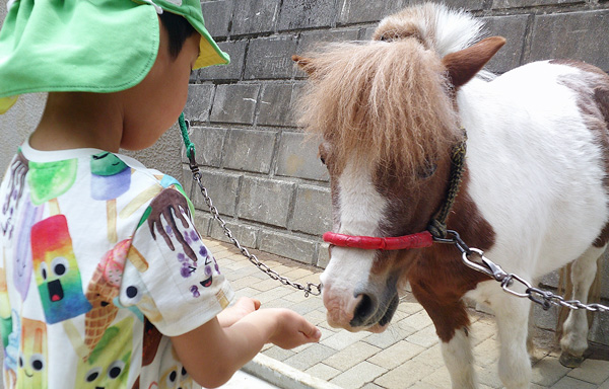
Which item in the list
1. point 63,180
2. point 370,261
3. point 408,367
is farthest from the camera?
point 408,367

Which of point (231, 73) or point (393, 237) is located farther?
point (231, 73)

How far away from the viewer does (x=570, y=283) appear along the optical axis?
2967mm

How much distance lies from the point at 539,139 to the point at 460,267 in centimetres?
71

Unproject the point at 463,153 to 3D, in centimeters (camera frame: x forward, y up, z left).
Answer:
(161, 14, -53)

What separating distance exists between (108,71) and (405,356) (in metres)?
2.64

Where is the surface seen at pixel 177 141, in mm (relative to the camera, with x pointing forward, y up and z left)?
(2584, 286, 683)

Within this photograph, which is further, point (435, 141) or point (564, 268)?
point (564, 268)

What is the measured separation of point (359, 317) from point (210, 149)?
431 centimetres

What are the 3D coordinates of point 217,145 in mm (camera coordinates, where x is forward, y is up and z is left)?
(5391, 551, 971)

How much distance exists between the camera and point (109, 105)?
93 centimetres

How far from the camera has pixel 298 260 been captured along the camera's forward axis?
4562mm

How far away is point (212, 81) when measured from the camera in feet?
18.2

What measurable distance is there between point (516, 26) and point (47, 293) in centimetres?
331

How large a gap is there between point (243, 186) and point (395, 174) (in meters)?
3.73

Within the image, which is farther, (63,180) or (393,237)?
(393,237)

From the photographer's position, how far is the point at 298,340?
1.22 m

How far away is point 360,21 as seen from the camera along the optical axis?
13.4 ft

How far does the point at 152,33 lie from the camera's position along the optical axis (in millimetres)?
814

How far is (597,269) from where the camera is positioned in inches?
115

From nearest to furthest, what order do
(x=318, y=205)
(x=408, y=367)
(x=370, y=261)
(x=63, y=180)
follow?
(x=63, y=180) < (x=370, y=261) < (x=408, y=367) < (x=318, y=205)

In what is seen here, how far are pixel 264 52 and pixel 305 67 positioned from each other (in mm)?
3148

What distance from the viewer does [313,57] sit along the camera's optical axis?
2.20m
